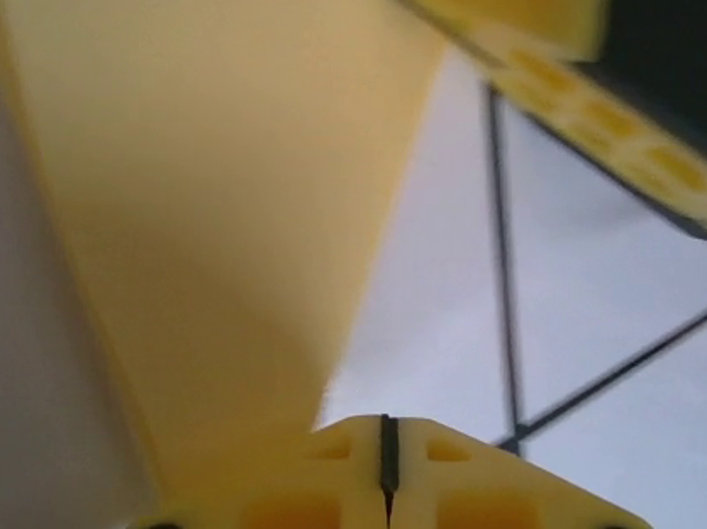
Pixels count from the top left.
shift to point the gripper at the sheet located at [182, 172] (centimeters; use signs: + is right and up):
[-3, 4]
